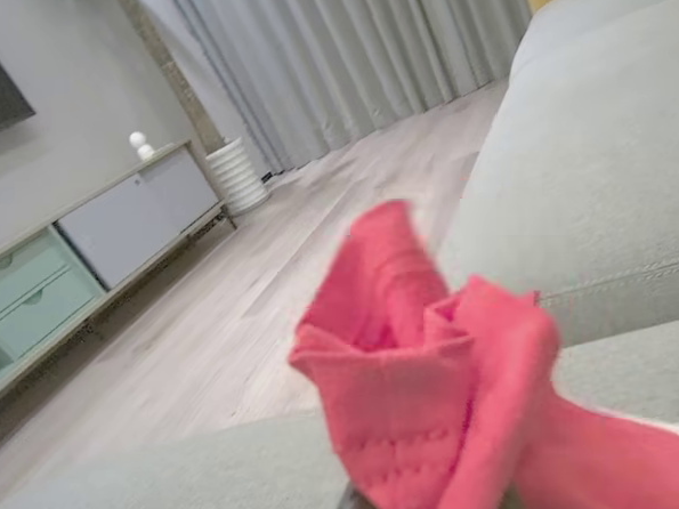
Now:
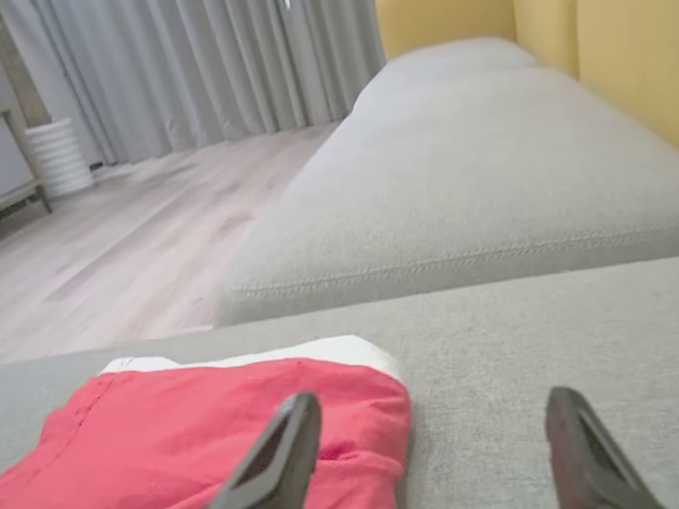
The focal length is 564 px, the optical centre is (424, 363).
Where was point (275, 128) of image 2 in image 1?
[423, 107]
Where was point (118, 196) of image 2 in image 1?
[290, 204]
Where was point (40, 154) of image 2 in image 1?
[220, 176]
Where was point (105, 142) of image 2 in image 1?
[271, 153]
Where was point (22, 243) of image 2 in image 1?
[216, 262]
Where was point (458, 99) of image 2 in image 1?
[647, 40]
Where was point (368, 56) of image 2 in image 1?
[510, 12]
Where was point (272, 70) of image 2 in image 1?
[413, 49]
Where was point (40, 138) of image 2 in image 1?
[218, 161]
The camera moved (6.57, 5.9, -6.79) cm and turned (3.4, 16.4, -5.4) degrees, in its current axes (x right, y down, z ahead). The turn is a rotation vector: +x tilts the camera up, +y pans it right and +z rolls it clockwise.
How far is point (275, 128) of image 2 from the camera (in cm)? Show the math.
In image 1: (423, 107)
Lens distortion: small
Corrected for the turn = (423, 107) rotated by (-3.4, -16.4, 5.4) degrees = (283, 131)
Disparity in x = 283 - 275 = 8 px, too small to triangulate
Estimated depth ≈ 347.9 cm
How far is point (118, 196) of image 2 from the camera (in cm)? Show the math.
In image 1: (290, 204)
Lens distortion: small
Corrected for the turn = (290, 204) rotated by (-3.4, -16.4, 5.4) degrees = (122, 203)
Disparity in y = 203 - 196 = 7 px, too small to triangulate
Estimated depth ≈ 275.0 cm
